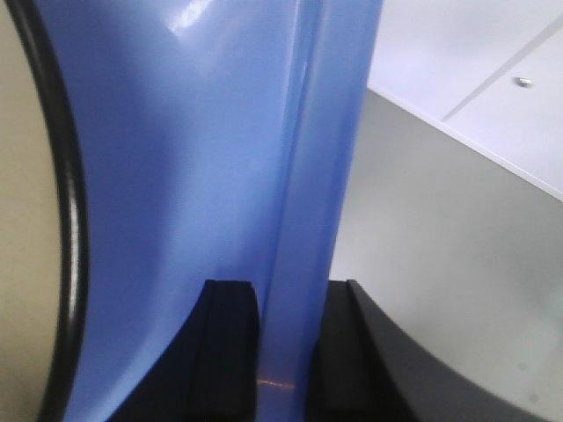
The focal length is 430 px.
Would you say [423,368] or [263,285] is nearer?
[423,368]

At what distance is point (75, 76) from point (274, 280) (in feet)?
0.31

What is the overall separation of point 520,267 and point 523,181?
7.85 inches

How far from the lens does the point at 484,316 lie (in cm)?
100.2

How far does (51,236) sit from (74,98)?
43 mm

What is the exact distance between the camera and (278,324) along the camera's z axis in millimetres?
91

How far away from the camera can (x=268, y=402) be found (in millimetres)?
89

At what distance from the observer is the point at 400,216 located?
1028 mm

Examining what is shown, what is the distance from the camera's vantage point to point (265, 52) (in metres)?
0.15

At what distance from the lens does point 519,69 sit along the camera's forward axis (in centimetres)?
61.1

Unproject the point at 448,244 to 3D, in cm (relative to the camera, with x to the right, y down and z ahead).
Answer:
(38.9, 11.2, 101.9)

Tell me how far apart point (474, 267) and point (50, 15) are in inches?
40.98

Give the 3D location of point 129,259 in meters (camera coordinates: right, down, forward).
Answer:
(-0.056, 0.023, 0.161)

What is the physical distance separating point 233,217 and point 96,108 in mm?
64

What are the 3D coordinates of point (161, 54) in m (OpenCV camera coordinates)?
(-0.043, -0.051, 0.156)

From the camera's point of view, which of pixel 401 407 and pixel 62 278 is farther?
pixel 62 278

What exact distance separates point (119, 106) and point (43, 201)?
39 millimetres

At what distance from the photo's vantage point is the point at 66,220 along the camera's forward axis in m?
0.11

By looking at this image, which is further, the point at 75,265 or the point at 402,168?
the point at 402,168

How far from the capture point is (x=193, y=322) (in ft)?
0.30

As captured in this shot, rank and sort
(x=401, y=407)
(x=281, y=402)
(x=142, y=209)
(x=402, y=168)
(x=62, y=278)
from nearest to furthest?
(x=401, y=407)
(x=281, y=402)
(x=62, y=278)
(x=142, y=209)
(x=402, y=168)

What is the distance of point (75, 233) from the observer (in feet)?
0.36

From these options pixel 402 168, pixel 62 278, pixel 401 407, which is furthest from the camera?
pixel 402 168
